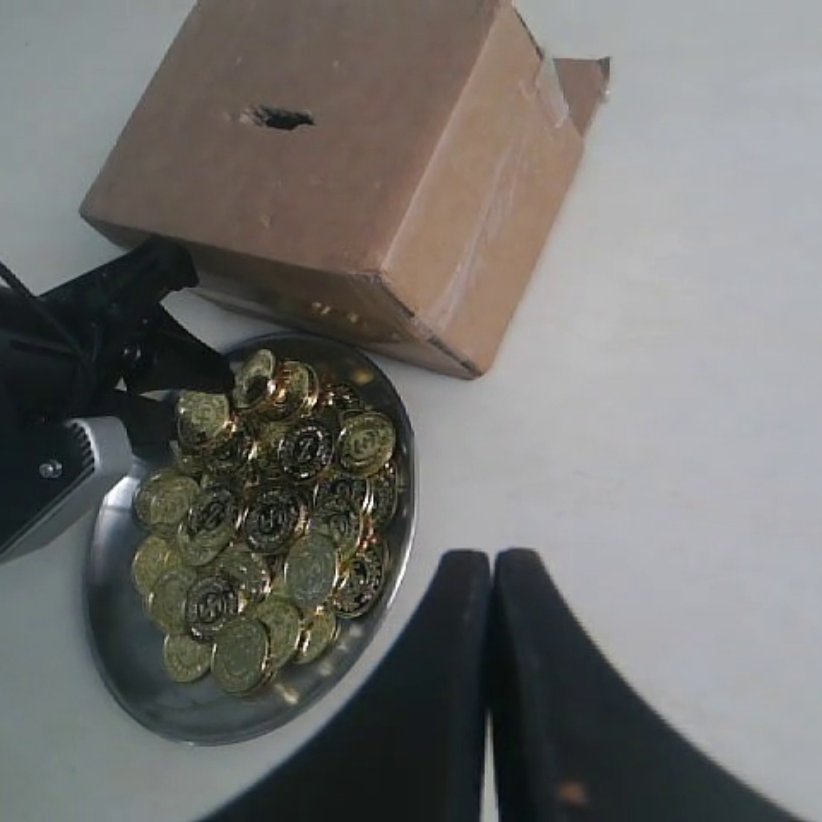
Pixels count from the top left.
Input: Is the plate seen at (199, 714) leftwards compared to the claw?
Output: yes
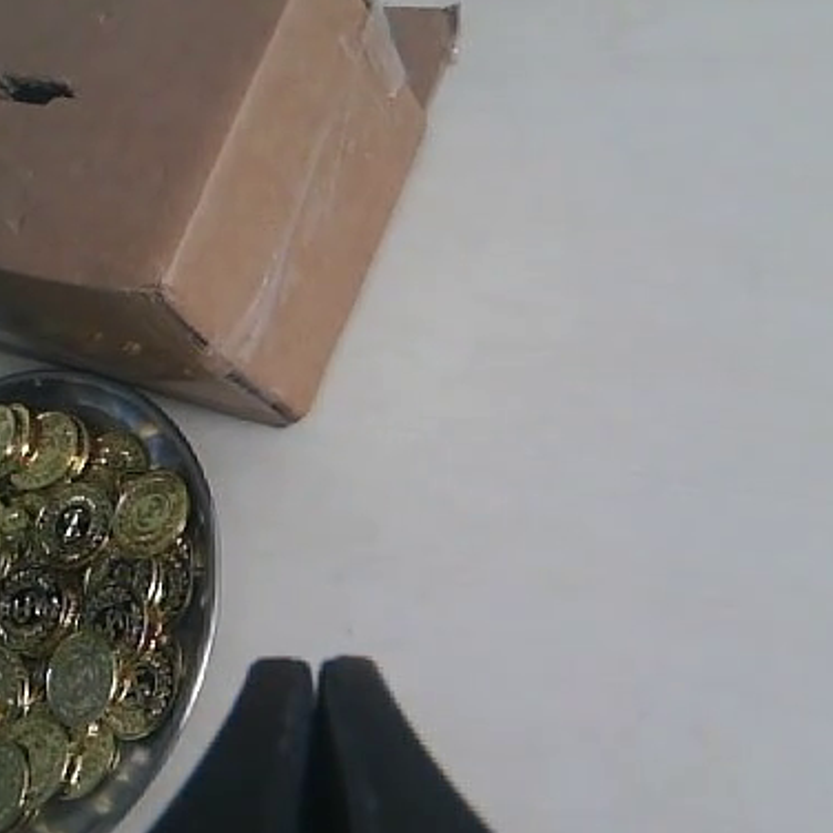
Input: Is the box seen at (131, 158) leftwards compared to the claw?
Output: yes
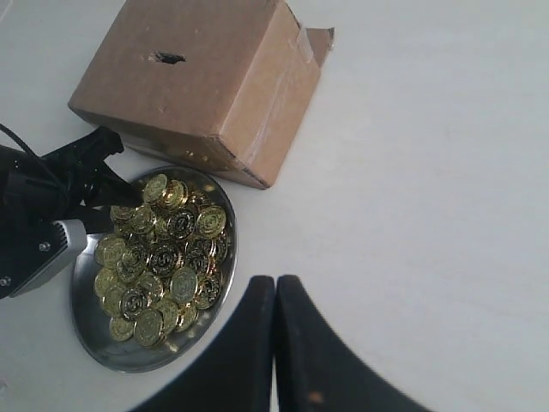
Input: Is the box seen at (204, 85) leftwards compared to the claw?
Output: yes
